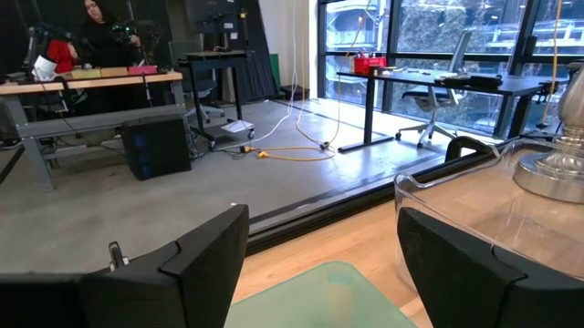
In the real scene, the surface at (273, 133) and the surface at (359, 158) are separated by 1.23 m, point to point.
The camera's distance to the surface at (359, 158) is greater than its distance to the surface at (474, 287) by 2.84 m.
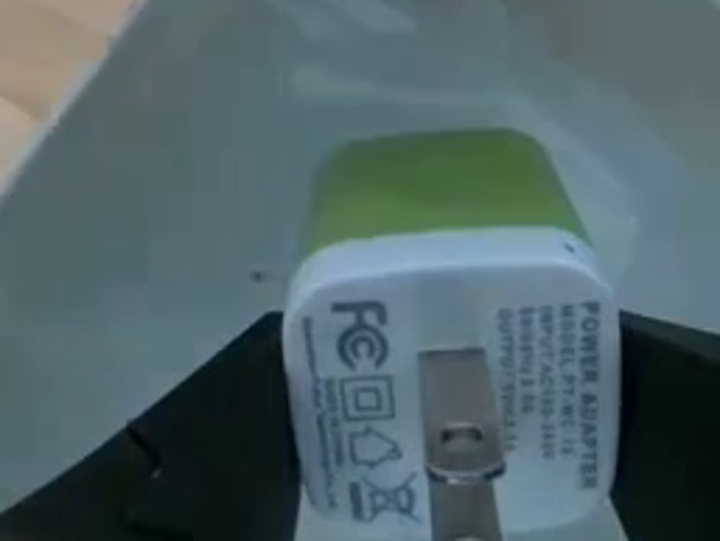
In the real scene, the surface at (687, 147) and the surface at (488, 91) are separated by 0.04 m, point to point.
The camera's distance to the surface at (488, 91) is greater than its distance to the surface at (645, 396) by 0.06 m.
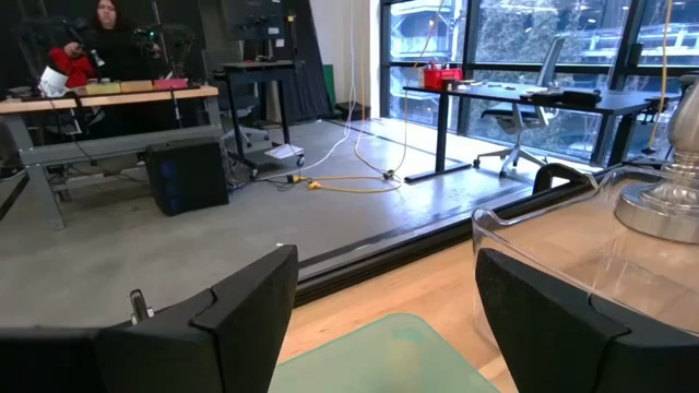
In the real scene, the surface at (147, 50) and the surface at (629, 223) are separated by 2.77 m, point to point.
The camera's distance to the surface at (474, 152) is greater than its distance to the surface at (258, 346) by 3.65 m.
